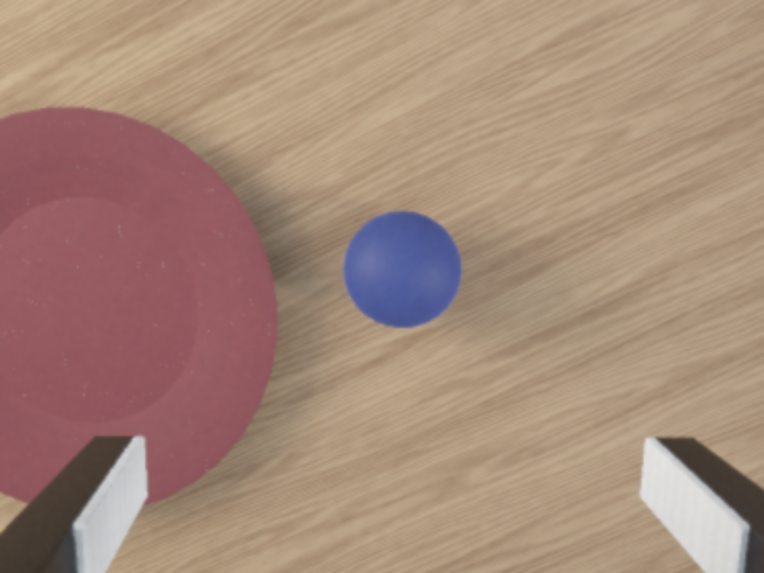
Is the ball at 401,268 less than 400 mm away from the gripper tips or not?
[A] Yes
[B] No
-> A
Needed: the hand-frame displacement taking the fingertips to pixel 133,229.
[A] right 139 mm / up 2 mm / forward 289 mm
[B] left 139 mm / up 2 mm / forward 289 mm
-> B
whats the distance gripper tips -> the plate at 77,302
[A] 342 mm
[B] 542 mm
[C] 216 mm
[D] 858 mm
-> A
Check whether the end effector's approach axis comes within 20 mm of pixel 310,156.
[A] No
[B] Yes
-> A
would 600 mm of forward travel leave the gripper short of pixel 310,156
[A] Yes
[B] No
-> B
